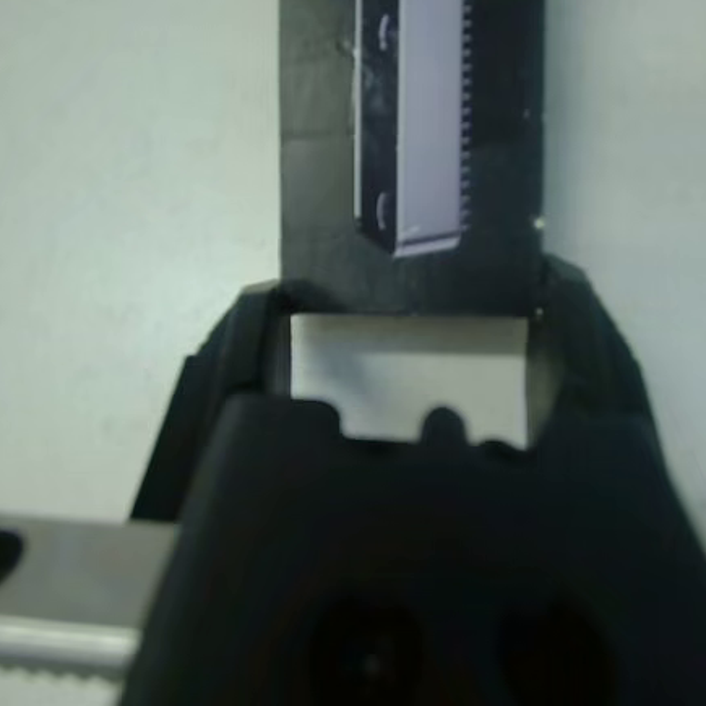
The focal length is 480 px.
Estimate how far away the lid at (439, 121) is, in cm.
10.2
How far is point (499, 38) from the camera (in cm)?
9.7
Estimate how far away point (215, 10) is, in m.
0.143
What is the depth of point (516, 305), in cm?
9.5
